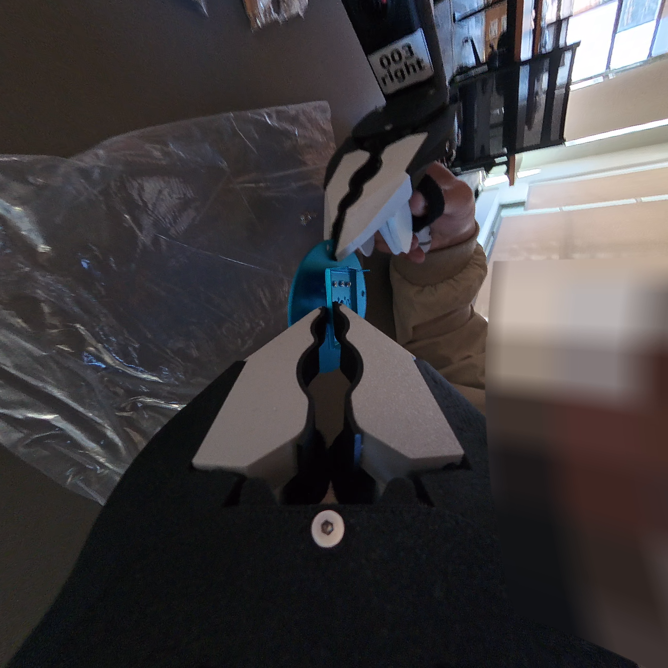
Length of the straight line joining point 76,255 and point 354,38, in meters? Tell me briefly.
distance from point 76,255 to point 354,38 is roughly 0.332 m
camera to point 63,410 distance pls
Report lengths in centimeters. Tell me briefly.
The distance from the camera to point 63,410 is 12.7 cm.
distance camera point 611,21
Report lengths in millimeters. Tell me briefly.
The camera is separated from point 611,21 by 3642 mm.
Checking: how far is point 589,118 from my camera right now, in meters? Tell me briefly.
From the lens, point 589,118 is about 4.218 m away.
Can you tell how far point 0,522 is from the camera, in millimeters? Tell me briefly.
The distance between the lens and point 0,522 is 115 mm.
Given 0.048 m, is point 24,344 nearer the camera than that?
No
